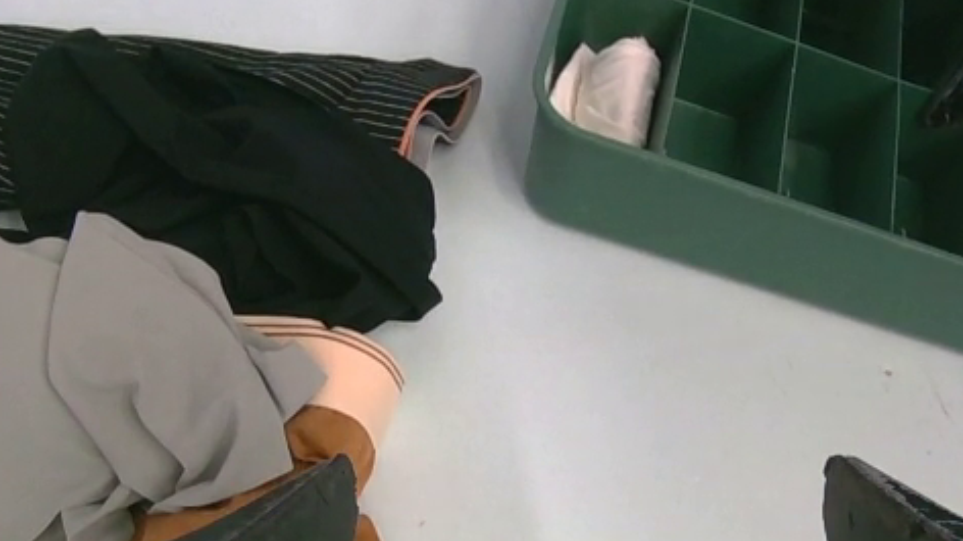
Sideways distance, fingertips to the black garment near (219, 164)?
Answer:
Left: 5.9 inches
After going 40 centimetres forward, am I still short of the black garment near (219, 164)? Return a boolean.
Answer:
False
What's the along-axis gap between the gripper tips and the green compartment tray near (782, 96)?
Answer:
11.5 inches
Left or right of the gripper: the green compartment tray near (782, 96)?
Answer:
Right
